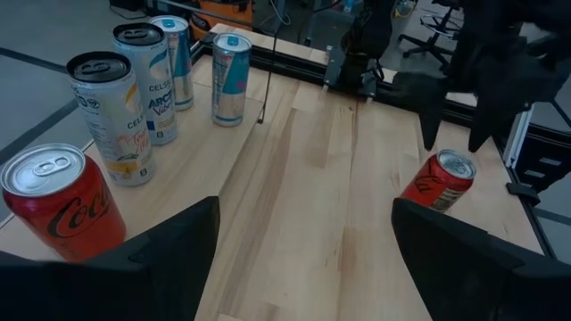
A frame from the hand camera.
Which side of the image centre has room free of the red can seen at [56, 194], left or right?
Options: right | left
right
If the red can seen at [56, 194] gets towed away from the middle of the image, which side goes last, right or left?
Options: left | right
right
